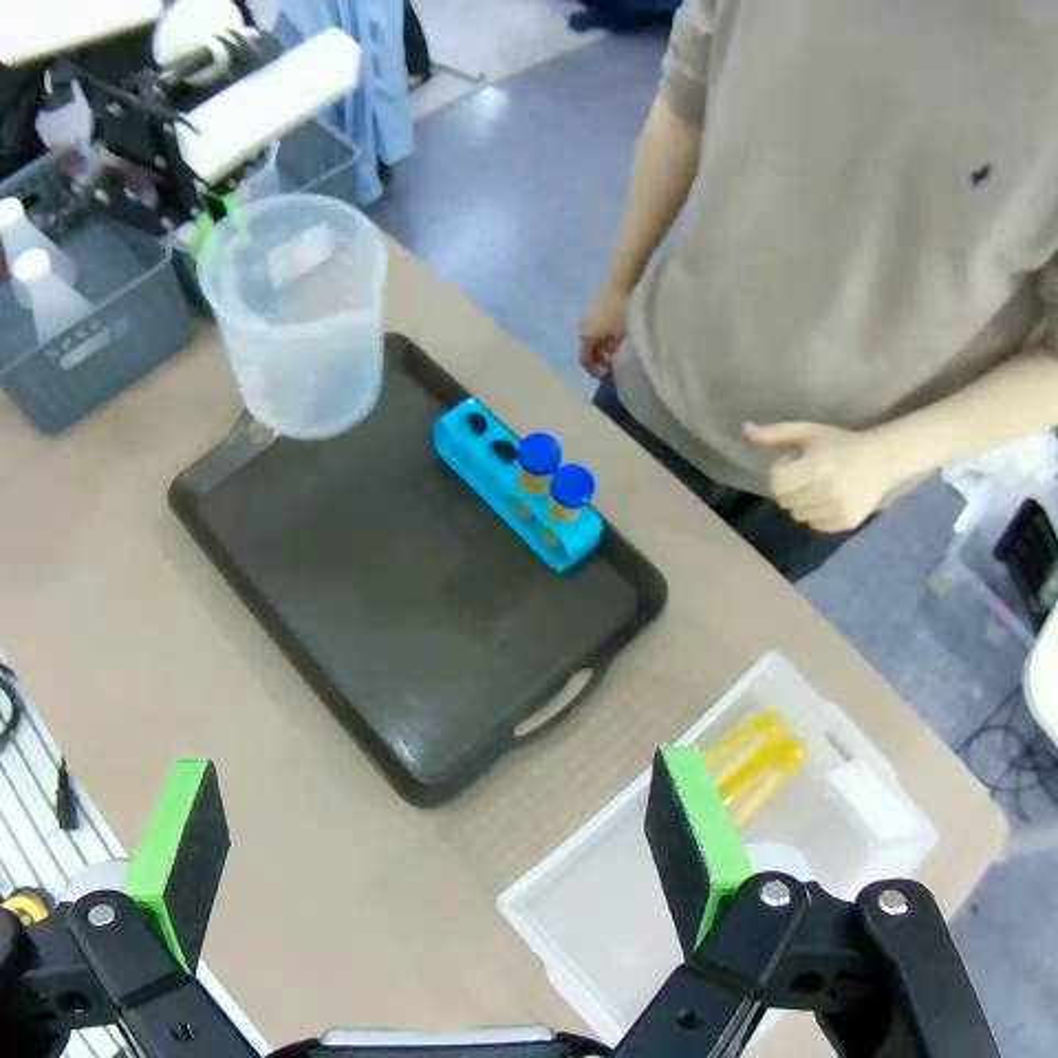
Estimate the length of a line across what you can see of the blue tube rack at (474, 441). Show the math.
Actual size ≈ 17.4 cm
Opposite edges: (446, 413), (587, 554)
Size in the image = √((587 − 446)² + (554 − 413)²) = 199 px
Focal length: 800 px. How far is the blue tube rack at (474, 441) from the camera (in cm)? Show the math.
Distance from the camera = focal length × actual size ÷ size in the image = 800 × 17.4 ÷ 199 = 69.9 cm
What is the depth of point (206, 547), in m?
0.69
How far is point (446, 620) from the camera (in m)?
0.68
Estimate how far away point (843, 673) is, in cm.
64.0
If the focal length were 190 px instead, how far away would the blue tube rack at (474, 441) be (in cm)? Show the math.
Distance from the camera = focal length × actual size ÷ size in the image = 190 × 17.4 ÷ 199 = 16.6 cm
